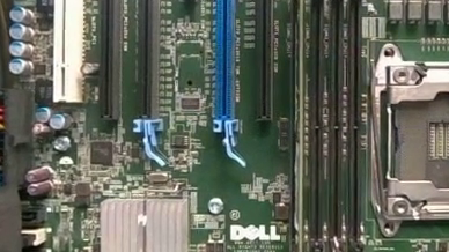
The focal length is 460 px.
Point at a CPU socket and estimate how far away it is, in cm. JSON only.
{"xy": [442, 130], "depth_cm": 24.5}
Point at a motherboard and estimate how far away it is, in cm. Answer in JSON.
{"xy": [335, 72], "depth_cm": 24.4}
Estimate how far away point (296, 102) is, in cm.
24.4
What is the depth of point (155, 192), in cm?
24.4
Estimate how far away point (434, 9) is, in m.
0.241
